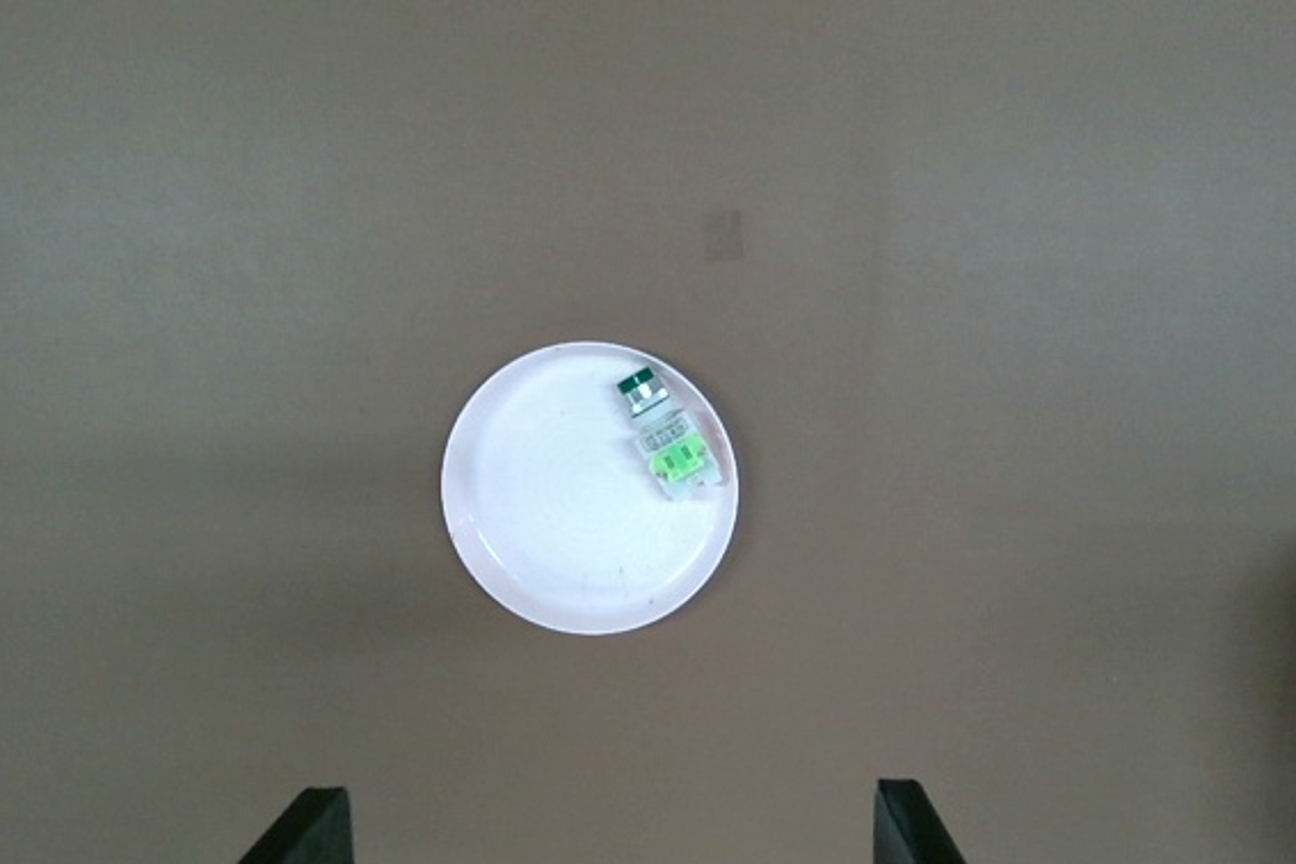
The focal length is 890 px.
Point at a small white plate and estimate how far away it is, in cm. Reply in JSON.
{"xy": [558, 515], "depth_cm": 57.0}
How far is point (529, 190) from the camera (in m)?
0.54
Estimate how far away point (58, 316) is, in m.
0.56
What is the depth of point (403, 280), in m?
0.55
